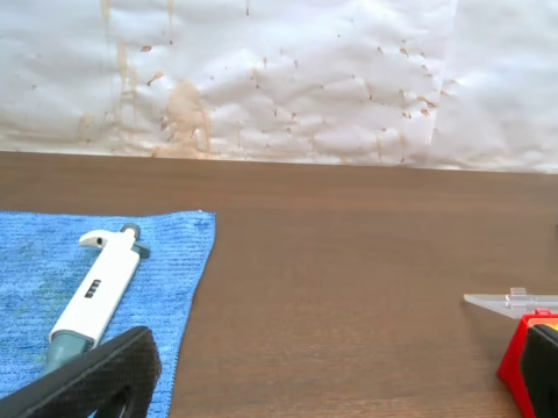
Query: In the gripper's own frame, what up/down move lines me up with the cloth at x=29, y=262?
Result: 12.5 cm down
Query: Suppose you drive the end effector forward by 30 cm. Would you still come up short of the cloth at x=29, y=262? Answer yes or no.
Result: no
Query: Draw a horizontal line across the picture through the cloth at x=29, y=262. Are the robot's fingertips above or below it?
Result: below
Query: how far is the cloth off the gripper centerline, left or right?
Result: 29.3 cm left
